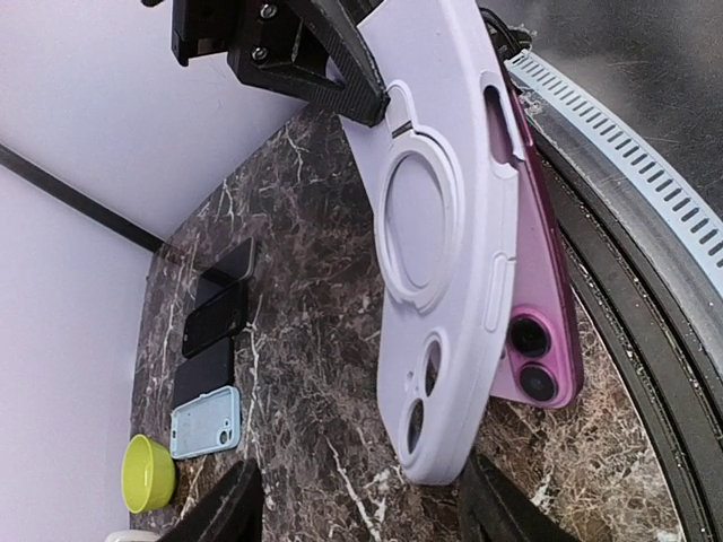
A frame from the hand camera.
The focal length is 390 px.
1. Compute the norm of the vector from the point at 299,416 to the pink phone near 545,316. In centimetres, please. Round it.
Roughly 31 cm.
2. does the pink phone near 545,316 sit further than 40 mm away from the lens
Yep.
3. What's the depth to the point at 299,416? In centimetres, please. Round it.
It's about 36 cm away.
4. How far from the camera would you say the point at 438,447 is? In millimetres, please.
That's 88 mm.
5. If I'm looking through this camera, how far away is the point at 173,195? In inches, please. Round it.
It's about 33 in away.
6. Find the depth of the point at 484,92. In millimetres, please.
88 mm, roughly.
